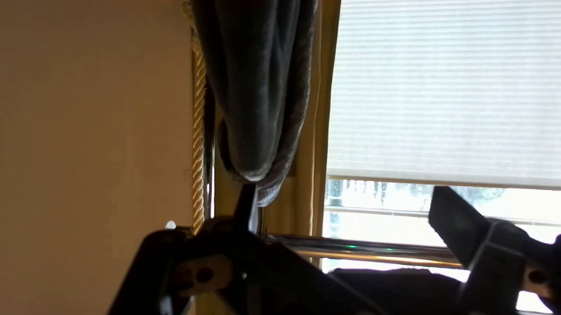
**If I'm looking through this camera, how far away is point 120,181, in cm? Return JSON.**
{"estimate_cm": 133}

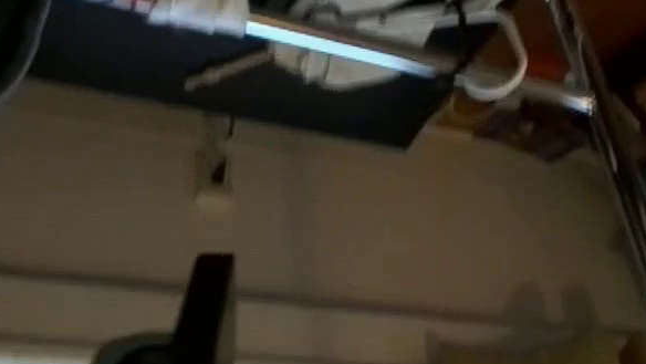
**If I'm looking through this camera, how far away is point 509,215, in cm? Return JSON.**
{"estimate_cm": 259}

